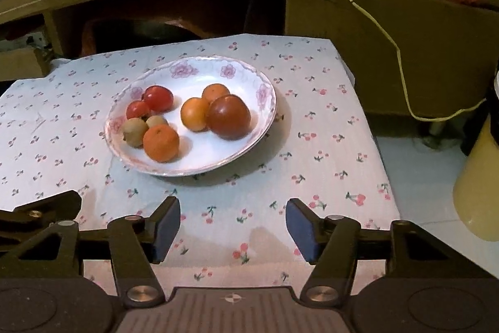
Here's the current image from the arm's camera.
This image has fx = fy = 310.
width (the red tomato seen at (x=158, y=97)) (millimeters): 28
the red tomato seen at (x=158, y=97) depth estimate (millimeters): 324
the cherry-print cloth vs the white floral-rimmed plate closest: white floral-rimmed plate
